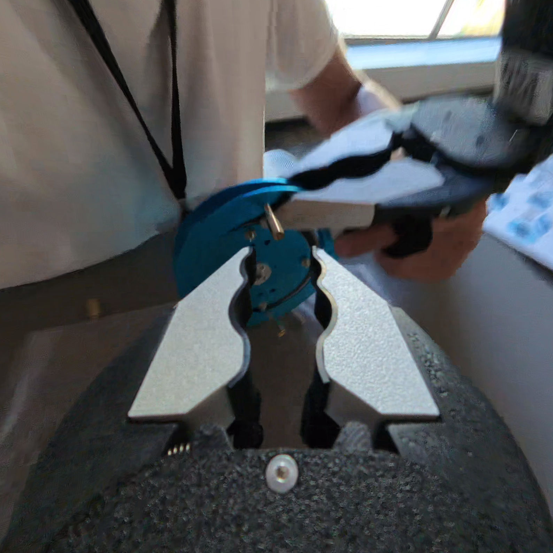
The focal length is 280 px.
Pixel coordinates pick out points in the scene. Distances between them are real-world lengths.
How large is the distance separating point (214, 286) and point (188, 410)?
50 mm

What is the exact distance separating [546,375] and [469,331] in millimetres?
76

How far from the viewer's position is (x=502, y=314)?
283mm

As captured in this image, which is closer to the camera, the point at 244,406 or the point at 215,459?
the point at 215,459

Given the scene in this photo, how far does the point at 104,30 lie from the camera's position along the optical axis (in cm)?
18.5

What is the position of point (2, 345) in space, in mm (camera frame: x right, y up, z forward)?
(-192, -49, 205)

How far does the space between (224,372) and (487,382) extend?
0.270 m

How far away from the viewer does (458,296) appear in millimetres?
289

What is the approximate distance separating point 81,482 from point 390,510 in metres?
0.055

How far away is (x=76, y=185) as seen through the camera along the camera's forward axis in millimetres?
210

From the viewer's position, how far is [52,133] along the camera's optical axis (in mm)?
185

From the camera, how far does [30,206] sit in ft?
0.644

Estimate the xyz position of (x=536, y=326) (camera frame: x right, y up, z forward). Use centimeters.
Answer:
(27.1, -5.2, 28.1)

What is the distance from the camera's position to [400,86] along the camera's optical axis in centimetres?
206.4

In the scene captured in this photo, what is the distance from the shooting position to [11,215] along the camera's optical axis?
19.3 cm

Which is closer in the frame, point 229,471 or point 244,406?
point 229,471

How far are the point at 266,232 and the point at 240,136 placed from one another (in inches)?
7.95

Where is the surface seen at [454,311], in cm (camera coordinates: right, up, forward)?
(18.1, -3.5, 27.7)

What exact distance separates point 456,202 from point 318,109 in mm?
320

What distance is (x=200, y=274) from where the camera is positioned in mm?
177
